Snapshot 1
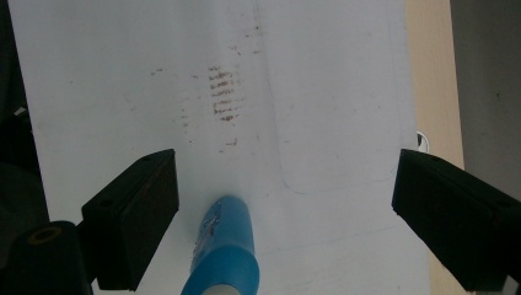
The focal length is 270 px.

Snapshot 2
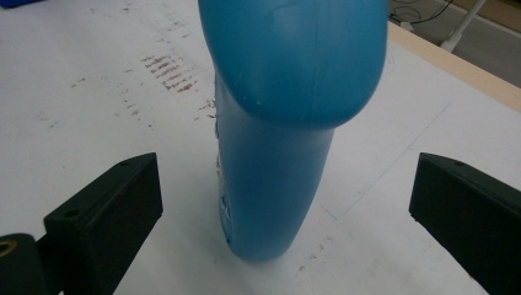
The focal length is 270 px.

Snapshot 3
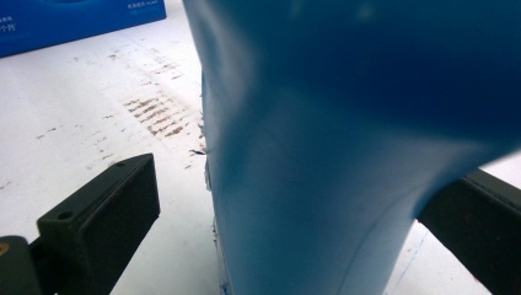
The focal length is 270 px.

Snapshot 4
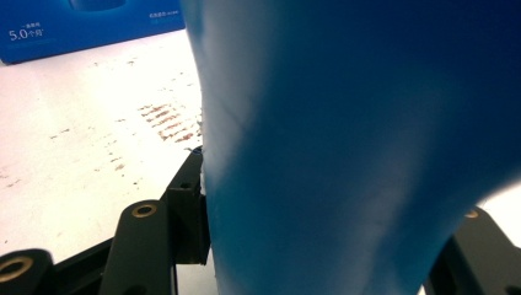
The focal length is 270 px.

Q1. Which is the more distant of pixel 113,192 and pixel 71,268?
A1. pixel 113,192

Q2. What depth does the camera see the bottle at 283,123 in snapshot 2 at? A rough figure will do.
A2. around 67 millimetres

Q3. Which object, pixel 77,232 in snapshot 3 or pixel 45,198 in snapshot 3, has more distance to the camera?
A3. pixel 45,198 in snapshot 3

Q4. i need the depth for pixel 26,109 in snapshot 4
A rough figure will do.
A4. around 251 millimetres

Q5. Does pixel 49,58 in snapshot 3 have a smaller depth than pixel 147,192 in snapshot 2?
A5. no

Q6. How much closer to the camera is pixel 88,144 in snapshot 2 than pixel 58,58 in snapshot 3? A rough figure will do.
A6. 99 millimetres

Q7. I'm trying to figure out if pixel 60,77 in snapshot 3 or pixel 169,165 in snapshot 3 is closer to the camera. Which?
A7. pixel 169,165 in snapshot 3

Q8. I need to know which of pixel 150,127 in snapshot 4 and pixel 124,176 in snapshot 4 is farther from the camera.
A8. pixel 150,127 in snapshot 4

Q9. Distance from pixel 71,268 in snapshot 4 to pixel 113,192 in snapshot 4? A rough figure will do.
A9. around 127 millimetres

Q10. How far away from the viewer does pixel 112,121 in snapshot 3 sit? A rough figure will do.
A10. around 238 millimetres

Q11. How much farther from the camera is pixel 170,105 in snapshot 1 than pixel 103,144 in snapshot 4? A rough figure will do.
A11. 127 millimetres

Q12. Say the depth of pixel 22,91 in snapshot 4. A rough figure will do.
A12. around 277 millimetres

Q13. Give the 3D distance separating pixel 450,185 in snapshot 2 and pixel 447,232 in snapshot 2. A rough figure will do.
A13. around 14 millimetres

